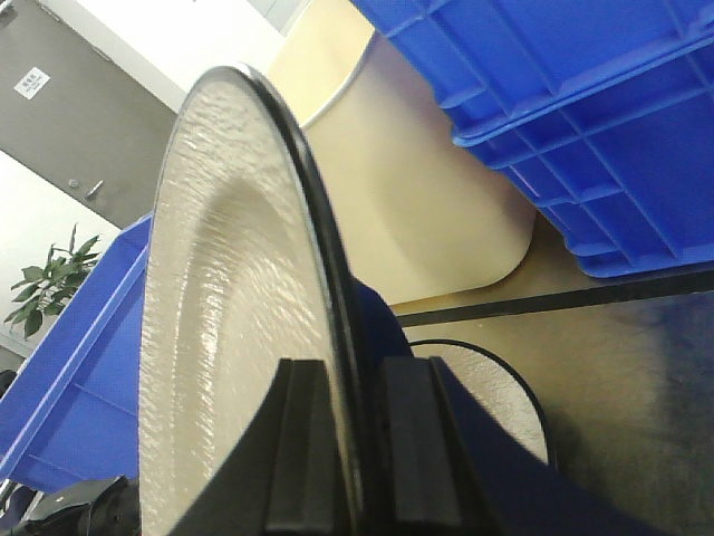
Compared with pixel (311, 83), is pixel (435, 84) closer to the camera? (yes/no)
yes
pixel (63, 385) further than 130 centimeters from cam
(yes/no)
no
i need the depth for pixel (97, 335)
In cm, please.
74.2 centimeters
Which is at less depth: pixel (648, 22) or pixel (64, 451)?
pixel (648, 22)
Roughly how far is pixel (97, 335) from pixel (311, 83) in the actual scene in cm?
43.8 centimeters
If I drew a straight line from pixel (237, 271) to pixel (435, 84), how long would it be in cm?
17.5 centimeters
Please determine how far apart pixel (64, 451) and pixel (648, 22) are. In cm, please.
77.2 centimeters
